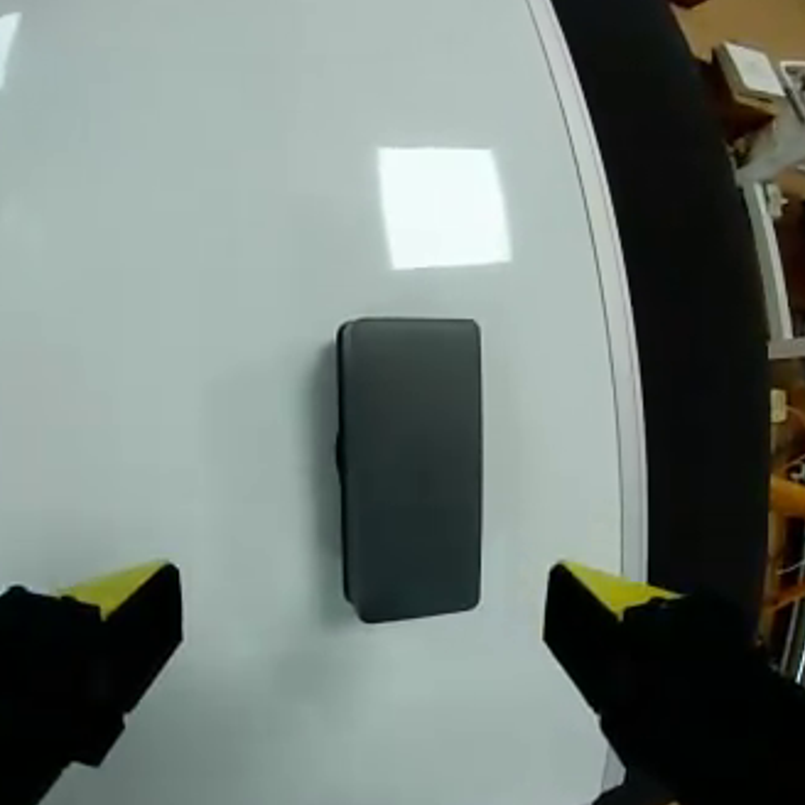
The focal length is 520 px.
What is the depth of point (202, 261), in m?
0.204
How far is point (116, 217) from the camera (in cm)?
20.0
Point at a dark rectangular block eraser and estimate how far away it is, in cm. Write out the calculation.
Position in the image: (406, 371)
Edges: (339, 471), (482, 468)
Apparent span = √((482 - 339)² + (471 - 468)²) = 143 px
True span ≈ 5.1 cm
Depth = focal length · true span / apparent span = 520 · 5.1 / 143 = 18.5 cm
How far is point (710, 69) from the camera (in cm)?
88.7
